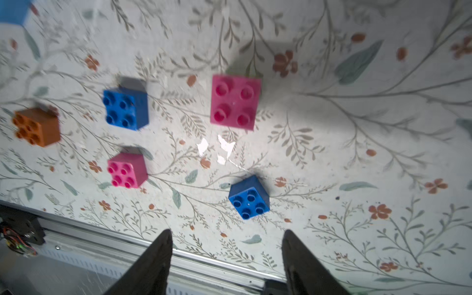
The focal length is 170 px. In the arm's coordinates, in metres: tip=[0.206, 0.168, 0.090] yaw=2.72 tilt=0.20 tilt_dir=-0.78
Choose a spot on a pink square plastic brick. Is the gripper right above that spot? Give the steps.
Pink square plastic brick: at (235, 91)
Where the gripper would land: (245, 163)
Error right in the image ~ -0.005 m
Error up in the image ~ 0.072 m
Image right, in the arm's axes = (cos(yaw), sin(yaw)) = (cos(2.72), sin(2.72)) = (-0.912, 0.409)
Image up, in the arm's axes = (-sin(yaw), cos(yaw)) = (-0.409, -0.912)
Move = error right * image right + error up * image up = -0.005 * (-0.912, 0.409) + 0.072 * (-0.409, -0.912) = (-0.025, -0.068) m
Goal = tip + move = (0.206, 0.168) + (-0.025, -0.068) = (0.181, 0.100) m
Length of the move = sqrt((-0.025)**2 + (-0.068)**2) = 0.072 m
Lined up (within 0.02 m)? 0.072 >= 0.02, so no
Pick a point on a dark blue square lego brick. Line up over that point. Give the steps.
Dark blue square lego brick: at (248, 197)
Where the gripper would land: (245, 163)
Error right in the image ~ 0.005 m
Error up in the image ~ -0.024 m
Image right, in the arm's axes = (cos(yaw), sin(yaw)) = (cos(2.72), sin(2.72)) = (-0.912, 0.409)
Image up, in the arm's axes = (-sin(yaw), cos(yaw)) = (-0.409, -0.912)
Move = error right * image right + error up * image up = 0.005 * (-0.912, 0.409) + (-0.024) * (-0.409, -0.912) = (0.005, 0.024) m
Goal = tip + move = (0.206, 0.168) + (0.005, 0.024) = (0.211, 0.192) m
Length of the move = sqrt(0.005**2 + 0.024**2) = 0.025 m
Already lined up (within 0.02 m)? 0.025 >= 0.02, so no
